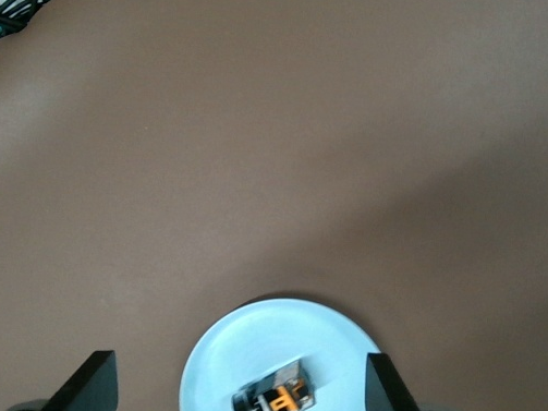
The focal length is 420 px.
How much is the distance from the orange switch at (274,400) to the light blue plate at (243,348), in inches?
2.1 in
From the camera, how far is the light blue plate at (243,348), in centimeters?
37.1 cm
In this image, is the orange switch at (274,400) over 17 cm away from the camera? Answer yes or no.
yes
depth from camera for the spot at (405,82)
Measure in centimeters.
36.6 cm
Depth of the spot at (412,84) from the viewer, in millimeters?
366 mm
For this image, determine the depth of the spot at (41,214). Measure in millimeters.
391 mm
